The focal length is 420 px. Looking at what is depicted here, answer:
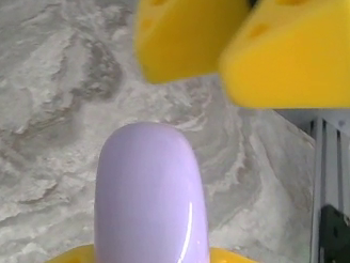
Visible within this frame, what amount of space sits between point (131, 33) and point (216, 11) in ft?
1.467

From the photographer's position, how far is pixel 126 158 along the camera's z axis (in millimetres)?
74

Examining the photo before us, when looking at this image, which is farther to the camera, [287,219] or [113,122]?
[287,219]

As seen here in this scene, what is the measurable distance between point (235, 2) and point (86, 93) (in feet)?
1.039

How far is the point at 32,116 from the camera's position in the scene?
0.396m

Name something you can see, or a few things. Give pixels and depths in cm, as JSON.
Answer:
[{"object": "case", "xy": [152, 244], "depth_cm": 6.7}]

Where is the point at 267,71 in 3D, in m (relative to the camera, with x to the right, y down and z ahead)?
(0.023, -0.015, 0.107)

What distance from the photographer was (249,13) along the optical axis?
0.170 metres

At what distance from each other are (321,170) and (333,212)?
8.5 cm

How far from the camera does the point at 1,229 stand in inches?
12.18

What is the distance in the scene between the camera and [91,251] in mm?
83

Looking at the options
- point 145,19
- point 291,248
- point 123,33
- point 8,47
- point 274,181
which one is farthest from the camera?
point 123,33

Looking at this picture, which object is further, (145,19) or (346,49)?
(145,19)

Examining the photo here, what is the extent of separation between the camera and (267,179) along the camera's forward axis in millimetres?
532

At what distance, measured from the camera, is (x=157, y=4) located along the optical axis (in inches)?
6.16

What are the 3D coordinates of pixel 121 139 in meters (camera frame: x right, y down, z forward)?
(-0.010, 0.001, 0.078)

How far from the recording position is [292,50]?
103 mm

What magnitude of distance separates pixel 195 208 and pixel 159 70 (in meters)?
0.085
